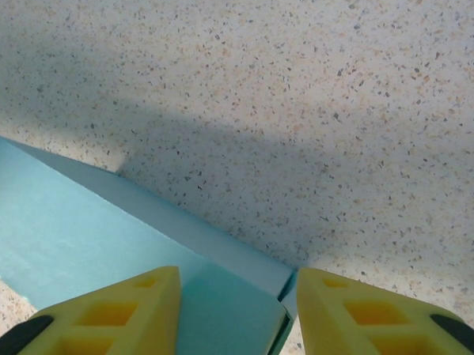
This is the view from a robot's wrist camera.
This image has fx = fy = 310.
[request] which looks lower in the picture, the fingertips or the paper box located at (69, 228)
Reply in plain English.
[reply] In the picture, the fingertips appear lower than the paper box located at (69, 228).
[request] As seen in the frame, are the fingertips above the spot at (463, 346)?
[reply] Yes.
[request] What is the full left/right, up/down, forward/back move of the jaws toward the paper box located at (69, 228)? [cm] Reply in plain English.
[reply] 6.4 cm left, 0.0 cm up and 2.6 cm forward from the fingertips.
